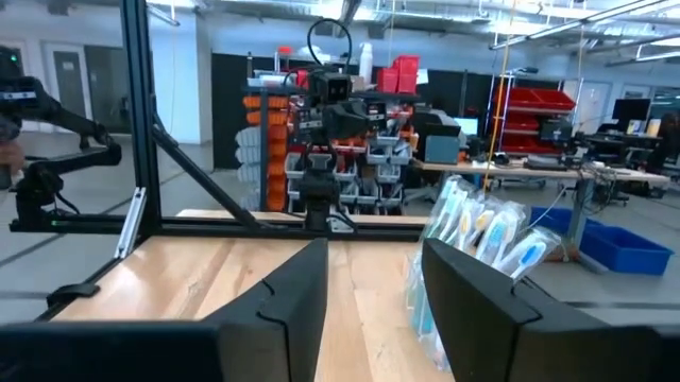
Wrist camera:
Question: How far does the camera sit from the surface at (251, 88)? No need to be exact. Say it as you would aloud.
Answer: Two hundred sixty-one centimetres.

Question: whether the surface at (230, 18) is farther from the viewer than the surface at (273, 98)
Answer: Yep.

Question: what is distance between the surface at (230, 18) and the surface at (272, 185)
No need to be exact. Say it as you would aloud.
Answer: Three hundred twenty-six centimetres.

